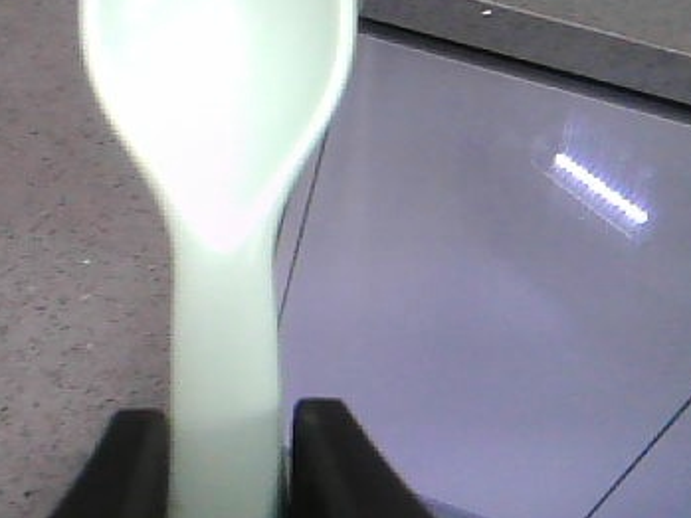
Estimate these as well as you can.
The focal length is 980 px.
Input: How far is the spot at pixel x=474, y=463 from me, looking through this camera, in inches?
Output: 47.3 in
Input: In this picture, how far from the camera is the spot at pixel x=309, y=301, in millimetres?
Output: 1053 mm
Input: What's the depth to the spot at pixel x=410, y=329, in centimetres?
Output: 104.2 cm
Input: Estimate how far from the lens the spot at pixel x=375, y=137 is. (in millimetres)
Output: 861 mm
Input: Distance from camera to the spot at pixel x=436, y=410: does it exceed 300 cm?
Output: No
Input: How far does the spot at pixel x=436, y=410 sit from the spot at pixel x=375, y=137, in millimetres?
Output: 401 mm
